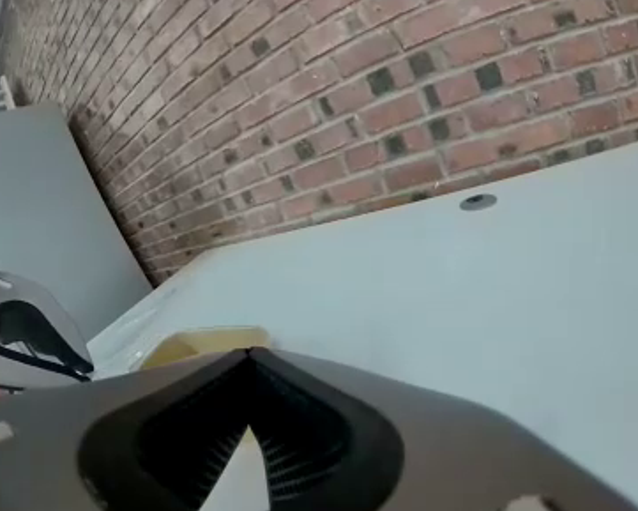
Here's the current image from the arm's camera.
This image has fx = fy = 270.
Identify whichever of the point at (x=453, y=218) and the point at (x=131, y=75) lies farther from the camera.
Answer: the point at (x=131, y=75)
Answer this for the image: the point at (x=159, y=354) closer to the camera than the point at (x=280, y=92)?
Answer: yes
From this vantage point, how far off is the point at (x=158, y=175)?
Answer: 0.707 m
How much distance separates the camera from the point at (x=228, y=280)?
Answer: 0.529 m
